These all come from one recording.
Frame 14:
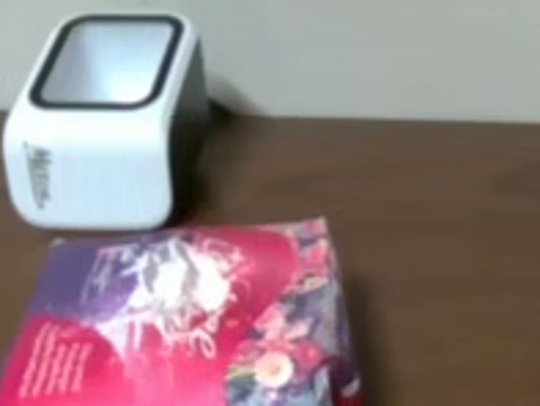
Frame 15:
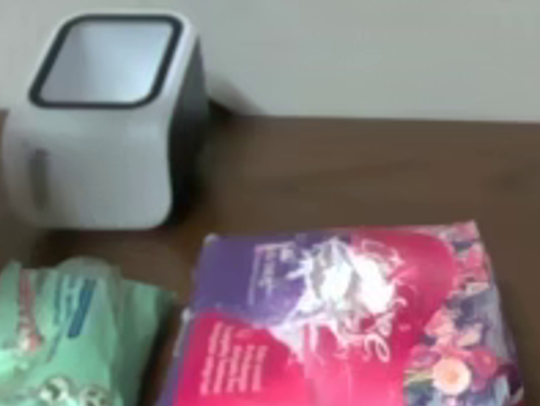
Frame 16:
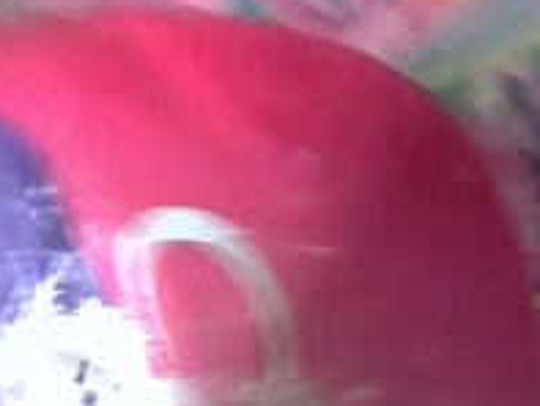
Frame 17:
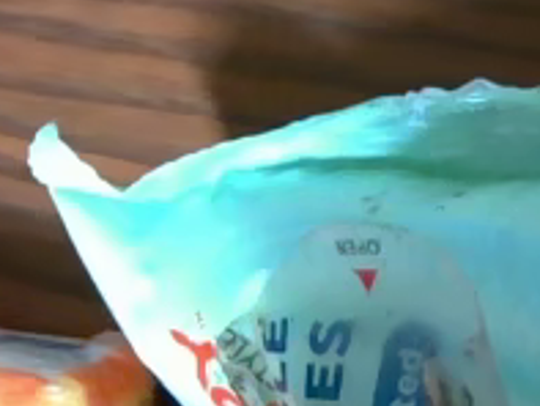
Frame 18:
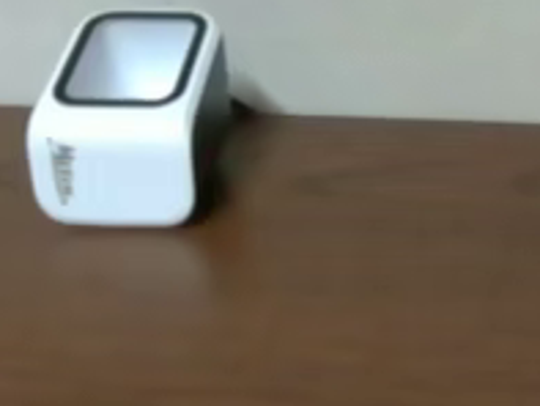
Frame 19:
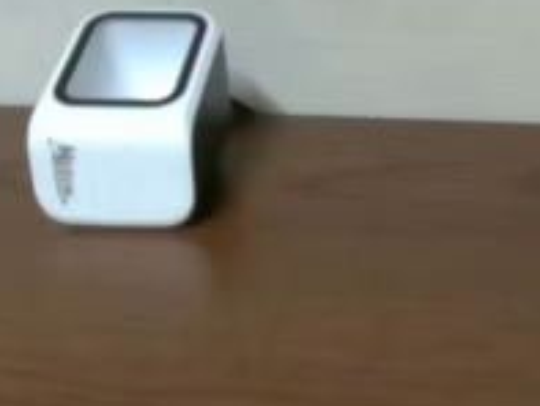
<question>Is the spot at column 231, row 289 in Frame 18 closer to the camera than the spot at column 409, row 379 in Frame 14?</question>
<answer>no</answer>
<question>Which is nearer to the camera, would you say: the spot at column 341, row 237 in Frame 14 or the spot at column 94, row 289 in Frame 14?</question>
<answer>the spot at column 94, row 289 in Frame 14</answer>
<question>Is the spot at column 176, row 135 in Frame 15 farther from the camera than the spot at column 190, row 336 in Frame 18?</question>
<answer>yes</answer>
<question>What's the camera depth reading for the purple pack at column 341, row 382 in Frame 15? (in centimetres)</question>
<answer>about 29.1 cm</answer>
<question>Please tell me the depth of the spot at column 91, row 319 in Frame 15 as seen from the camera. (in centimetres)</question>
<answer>about 37.3 cm</answer>
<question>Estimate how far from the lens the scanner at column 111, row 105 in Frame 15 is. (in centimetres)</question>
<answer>about 49.7 cm</answer>
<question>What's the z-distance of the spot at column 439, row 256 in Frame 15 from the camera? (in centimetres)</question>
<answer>about 34.9 cm</answer>
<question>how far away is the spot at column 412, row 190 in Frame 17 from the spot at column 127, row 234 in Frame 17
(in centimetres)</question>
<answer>about 3.0 cm</answer>
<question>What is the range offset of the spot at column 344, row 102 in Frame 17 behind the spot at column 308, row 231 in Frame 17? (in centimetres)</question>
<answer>about 3.2 cm</answer>
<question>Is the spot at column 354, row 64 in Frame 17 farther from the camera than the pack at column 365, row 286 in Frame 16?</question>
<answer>yes</answer>
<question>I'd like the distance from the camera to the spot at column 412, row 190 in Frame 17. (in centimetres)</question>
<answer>about 8.3 cm</answer>
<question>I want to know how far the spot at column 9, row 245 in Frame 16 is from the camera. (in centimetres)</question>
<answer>about 8.8 cm</answer>
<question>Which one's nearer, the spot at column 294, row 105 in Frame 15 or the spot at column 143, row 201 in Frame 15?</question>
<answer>the spot at column 143, row 201 in Frame 15</answer>
